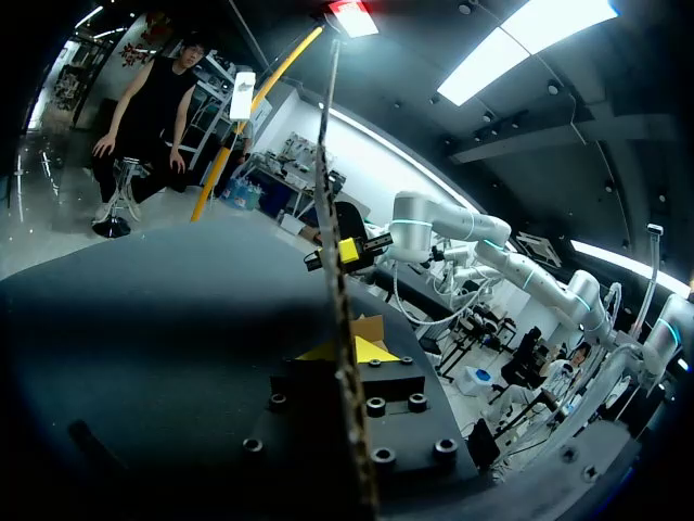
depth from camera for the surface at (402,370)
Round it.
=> 8 centimetres.
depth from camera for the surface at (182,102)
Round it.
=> 95 centimetres.
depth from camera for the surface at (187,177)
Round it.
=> 253 centimetres.
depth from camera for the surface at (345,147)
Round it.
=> 462 centimetres.
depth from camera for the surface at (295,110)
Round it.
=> 438 centimetres.
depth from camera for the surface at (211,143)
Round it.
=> 287 centimetres.
